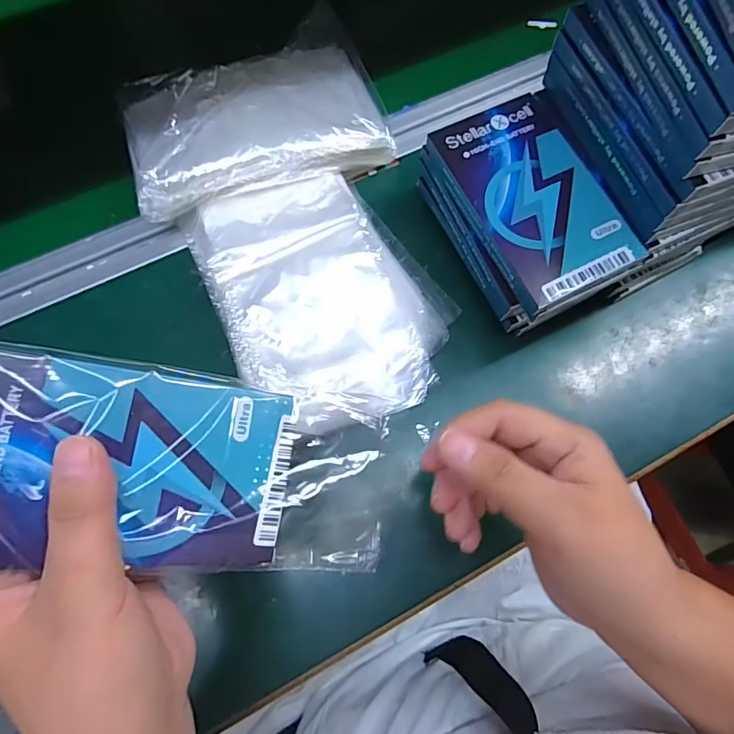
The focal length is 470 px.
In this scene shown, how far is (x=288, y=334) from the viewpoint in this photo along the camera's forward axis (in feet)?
1.017

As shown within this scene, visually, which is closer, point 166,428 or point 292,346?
point 166,428

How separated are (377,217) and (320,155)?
2.36 inches

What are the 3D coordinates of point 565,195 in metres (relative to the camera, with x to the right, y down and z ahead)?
(0.121, -0.105, 0.275)

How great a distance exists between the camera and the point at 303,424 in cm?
30.0

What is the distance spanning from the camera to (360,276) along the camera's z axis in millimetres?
326

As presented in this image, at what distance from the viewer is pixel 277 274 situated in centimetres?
31.9

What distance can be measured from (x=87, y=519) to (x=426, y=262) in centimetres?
26.1

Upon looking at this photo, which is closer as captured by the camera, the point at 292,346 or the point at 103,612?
the point at 103,612

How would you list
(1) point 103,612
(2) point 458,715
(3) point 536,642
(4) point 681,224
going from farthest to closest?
(3) point 536,642, (2) point 458,715, (4) point 681,224, (1) point 103,612

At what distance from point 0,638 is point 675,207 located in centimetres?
34.5

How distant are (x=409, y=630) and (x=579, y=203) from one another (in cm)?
34.4

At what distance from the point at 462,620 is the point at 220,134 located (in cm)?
42.2

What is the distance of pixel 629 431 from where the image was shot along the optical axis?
0.313 m

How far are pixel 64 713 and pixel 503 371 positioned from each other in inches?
10.77

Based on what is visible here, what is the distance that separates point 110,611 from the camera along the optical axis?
17.5 centimetres

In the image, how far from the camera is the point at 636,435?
0.311m

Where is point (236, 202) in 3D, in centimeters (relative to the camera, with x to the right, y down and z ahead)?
(-9.3, -12.0, 34.5)

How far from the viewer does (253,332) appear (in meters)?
0.306

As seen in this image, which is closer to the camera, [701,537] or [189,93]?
[189,93]

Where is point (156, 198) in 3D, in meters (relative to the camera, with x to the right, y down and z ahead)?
(-0.140, -0.114, 0.324)

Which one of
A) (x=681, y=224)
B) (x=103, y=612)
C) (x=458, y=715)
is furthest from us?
(x=458, y=715)

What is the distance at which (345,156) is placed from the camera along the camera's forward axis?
354mm
